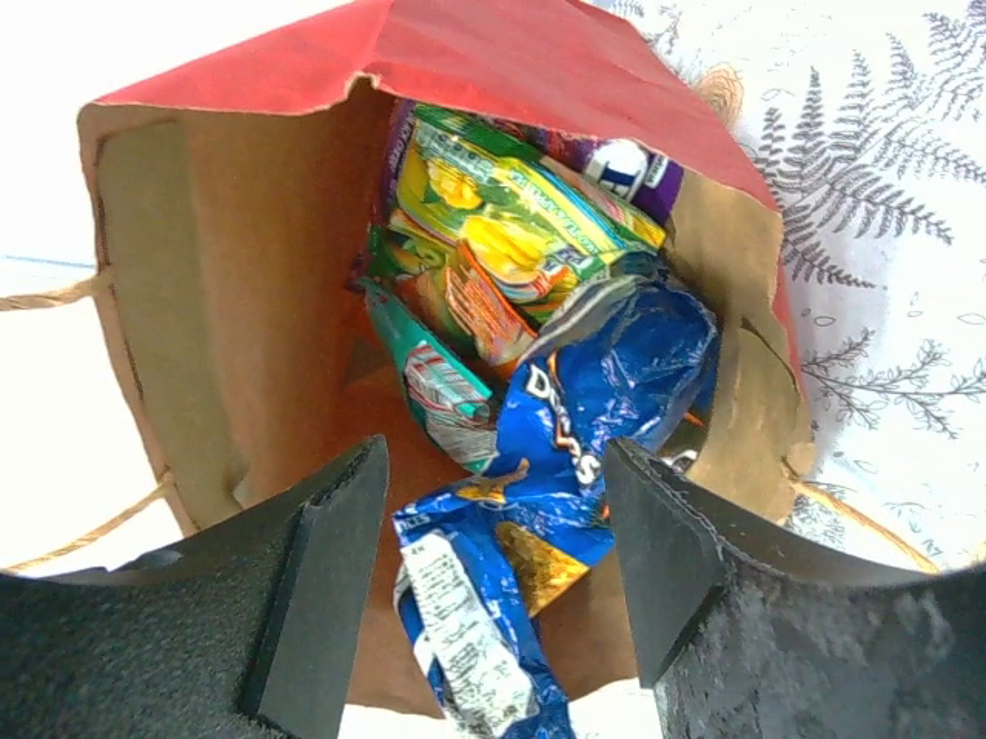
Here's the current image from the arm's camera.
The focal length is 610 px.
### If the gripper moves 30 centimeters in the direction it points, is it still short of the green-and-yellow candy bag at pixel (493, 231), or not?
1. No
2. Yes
1

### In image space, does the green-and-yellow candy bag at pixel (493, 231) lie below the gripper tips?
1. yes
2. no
2

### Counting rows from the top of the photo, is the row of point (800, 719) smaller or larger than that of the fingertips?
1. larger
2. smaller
1

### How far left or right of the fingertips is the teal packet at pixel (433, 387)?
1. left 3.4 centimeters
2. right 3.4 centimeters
1

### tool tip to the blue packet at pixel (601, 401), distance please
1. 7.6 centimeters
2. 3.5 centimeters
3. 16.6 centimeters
1

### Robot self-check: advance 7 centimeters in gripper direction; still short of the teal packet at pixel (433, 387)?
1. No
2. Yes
2

